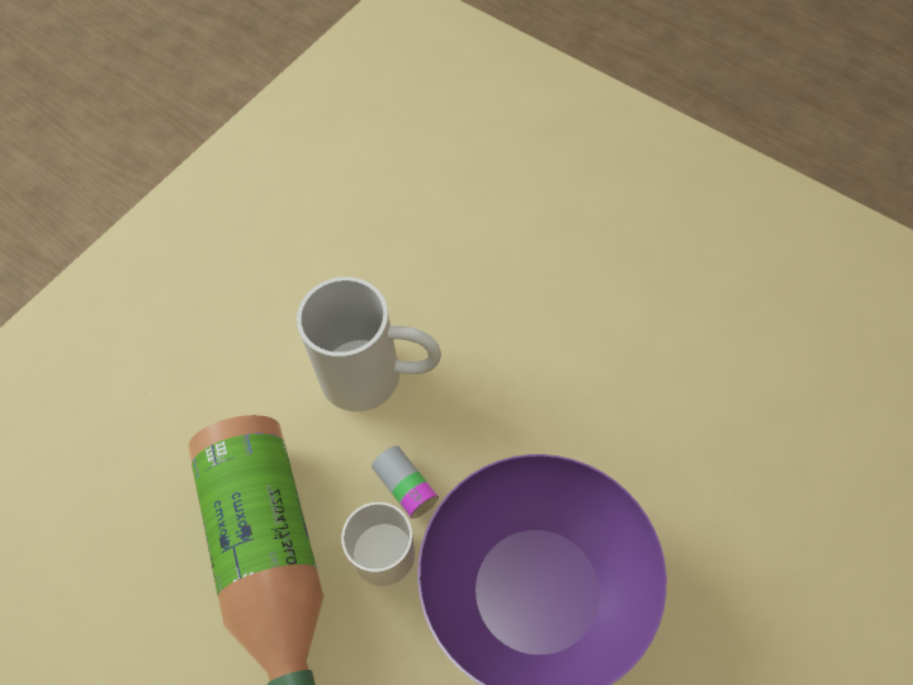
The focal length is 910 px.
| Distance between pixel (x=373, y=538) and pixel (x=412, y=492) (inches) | 1.8 inches |
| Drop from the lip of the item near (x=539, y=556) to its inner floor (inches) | 2.2 inches |
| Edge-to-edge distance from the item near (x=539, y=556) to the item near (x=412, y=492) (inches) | 1.1 inches |
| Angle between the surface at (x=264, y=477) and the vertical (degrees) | 58° |
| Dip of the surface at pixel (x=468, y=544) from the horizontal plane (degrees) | 45° |
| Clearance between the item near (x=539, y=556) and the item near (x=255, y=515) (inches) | 2.7 inches |
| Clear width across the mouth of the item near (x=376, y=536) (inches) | 1.8 inches |
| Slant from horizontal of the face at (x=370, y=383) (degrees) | 90° |
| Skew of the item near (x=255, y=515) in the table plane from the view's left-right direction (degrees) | 72° |
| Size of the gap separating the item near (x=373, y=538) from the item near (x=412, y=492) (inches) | 0.3 inches |
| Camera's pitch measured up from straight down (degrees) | 28° |
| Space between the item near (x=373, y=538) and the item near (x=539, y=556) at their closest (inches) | 0.4 inches |
